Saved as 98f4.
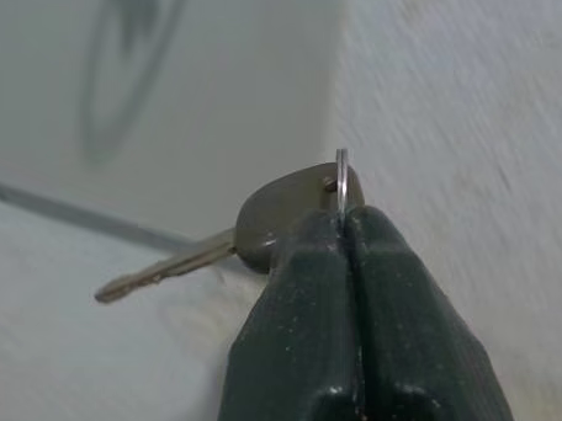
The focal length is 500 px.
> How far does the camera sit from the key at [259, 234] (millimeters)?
148
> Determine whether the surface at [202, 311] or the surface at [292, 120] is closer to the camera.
surface at [292, 120]
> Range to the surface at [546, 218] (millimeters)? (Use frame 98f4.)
136
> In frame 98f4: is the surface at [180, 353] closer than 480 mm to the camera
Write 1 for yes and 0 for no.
1
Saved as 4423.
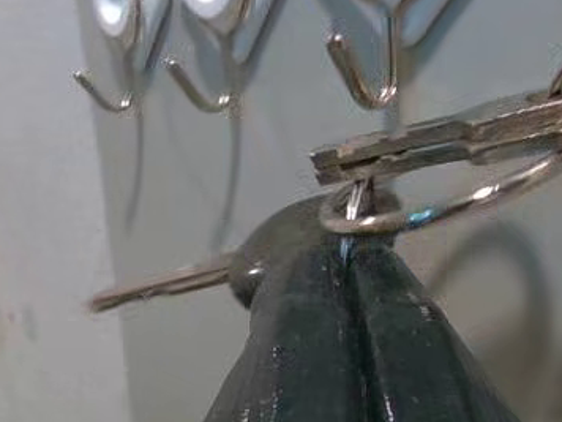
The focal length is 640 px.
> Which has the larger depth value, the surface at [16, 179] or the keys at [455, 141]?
surface at [16, 179]
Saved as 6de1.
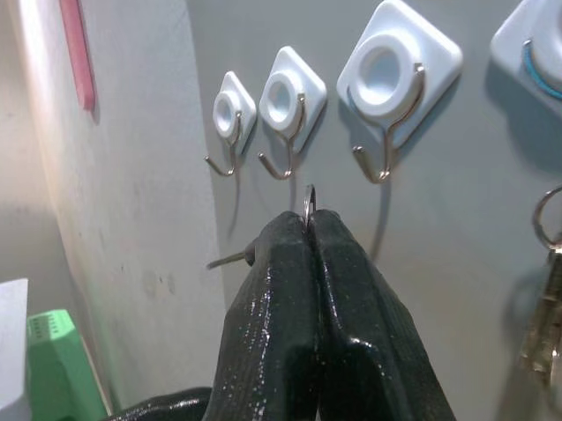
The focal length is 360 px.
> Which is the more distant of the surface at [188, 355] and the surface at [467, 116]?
surface at [188, 355]
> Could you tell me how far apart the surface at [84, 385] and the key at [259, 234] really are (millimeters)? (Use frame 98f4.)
143
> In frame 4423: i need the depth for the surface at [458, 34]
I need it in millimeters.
127
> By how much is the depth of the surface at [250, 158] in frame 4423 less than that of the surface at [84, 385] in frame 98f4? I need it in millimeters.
57
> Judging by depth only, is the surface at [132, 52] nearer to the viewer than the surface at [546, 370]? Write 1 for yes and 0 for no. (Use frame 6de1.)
0
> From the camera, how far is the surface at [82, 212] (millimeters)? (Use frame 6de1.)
839
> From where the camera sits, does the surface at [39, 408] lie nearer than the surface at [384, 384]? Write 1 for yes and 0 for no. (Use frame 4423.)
0
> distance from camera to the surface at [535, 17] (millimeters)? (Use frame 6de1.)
88
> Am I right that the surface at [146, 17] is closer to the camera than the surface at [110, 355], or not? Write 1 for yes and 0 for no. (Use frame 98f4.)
1
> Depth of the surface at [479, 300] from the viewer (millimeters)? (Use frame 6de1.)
119
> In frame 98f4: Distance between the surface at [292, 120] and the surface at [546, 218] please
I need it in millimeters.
78
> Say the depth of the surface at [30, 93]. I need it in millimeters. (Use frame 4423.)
314
